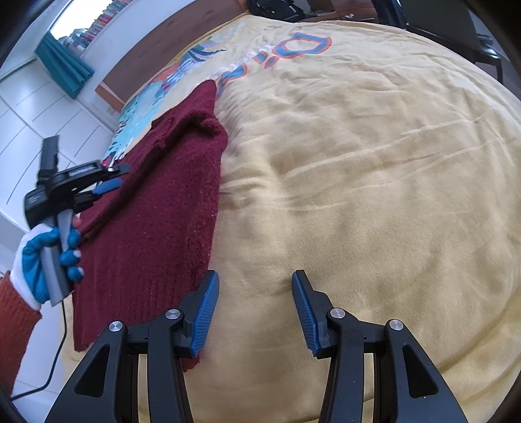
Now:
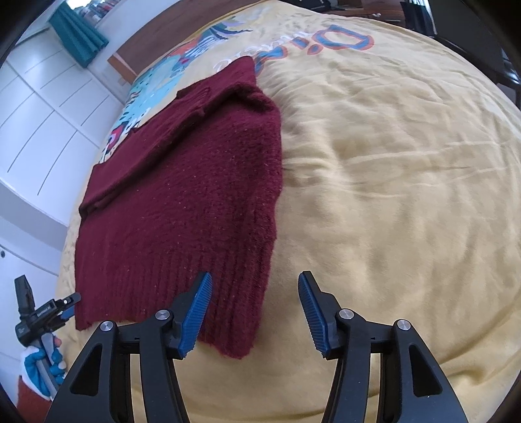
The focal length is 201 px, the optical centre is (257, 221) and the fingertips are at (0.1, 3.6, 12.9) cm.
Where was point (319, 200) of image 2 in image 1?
[252, 221]
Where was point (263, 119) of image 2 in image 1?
[209, 146]
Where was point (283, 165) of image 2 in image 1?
[222, 189]
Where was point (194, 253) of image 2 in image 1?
[154, 278]
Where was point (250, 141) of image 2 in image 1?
[195, 169]
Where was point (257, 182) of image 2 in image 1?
[194, 210]
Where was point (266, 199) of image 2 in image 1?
[197, 226]
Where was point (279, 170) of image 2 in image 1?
[212, 195]
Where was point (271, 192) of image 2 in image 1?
[202, 219]
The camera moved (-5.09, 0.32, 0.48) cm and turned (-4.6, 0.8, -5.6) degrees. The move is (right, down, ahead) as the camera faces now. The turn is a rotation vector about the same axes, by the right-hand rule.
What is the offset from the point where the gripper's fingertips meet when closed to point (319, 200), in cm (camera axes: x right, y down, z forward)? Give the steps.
In image 1: (252, 221)
Lens distortion: small
With the camera's turn undone = (252, 221) rotated by (4.6, -0.8, 5.6) degrees = (250, 204)
Disparity in x = 250 - 319 = -69 px
Pixels from centre = 250 - 257 = -7 px
Depth = (focal length · move right - pixels from centre · move ahead) / disparity = (201 · (-5.09) - (-7) · 0.48) / (-69) = (-1023.09 - (-3.36)) / (-69) = -1019.73 / (-69) = 14.8 cm
Right of the camera ≈ 4.8 cm
Down from the camera ≈ -1.6 cm
Offset = (right, down, depth) - fingertips = (4.8, -1.6, 14.8) - (0.1, 3.6, 12.9) = (4.7, -5.2, 1.9) cm
Is that point where the fingertips would close? no
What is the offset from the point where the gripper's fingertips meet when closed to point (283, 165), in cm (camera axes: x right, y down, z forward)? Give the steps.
In image 1: (222, 189)
Lens distortion: small
With the camera's turn undone = (222, 189) rotated by (4.6, -0.8, 5.6) degrees = (223, 169)
Disparity in x = 223 - 283 = -60 px
Pixels from centre = 223 - 257 = -34 px
Depth = (focal length · move right - pixels from centre · move ahead) / disparity = (201 · (-5.09) - (-34) · 0.48) / (-60) = (-1023.09 - (-16.32)) / (-60) = -1006.77 / (-60) = 16.8 cm
Right of the camera ≈ 2.2 cm
Down from the camera ≈ -4.8 cm
Offset = (right, down, depth) - fingertips = (2.2, -4.8, 16.8) - (0.1, 3.6, 12.9) = (2.1, -8.4, 3.9) cm
Is that point where the fingertips would close? no
